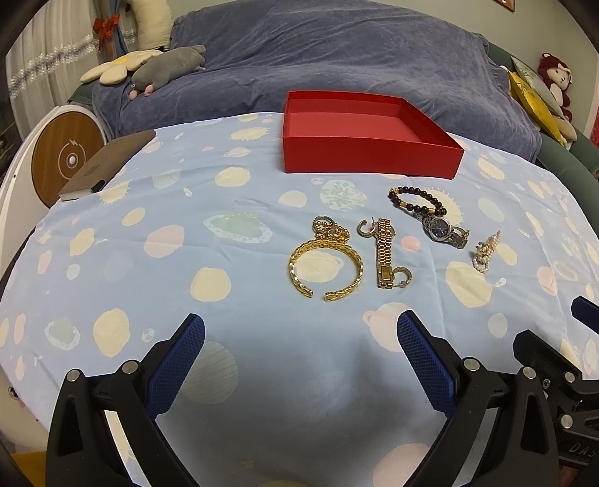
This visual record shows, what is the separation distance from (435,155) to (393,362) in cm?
25.2

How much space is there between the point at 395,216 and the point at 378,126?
25.6 centimetres

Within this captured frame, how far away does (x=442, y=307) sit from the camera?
6.46 inches

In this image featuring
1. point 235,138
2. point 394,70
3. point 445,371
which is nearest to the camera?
point 445,371

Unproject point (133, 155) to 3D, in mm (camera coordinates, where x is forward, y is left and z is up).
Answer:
(357, 321, 173)

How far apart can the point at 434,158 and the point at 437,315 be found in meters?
0.20

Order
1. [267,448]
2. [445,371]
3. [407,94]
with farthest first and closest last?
[407,94] > [267,448] > [445,371]

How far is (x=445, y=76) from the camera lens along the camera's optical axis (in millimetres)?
830

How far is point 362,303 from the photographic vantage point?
0.17 meters

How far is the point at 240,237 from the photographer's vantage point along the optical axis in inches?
8.45

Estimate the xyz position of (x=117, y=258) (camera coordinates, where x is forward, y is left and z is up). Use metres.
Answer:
(0.199, 0.193, -0.015)

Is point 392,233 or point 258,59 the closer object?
point 392,233

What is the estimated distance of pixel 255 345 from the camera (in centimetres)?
15.0

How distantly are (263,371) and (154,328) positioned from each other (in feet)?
0.30

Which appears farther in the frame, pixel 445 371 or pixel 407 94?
pixel 407 94

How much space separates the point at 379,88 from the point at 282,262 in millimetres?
837

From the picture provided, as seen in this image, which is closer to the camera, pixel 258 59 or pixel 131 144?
pixel 131 144

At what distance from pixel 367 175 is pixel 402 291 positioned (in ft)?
0.53

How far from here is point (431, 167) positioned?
0.887ft

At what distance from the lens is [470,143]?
39.3 centimetres

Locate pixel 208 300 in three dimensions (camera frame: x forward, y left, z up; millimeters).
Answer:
(173, 71, -44)

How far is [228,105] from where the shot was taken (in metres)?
0.78

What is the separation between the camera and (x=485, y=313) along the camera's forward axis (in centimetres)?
15.6
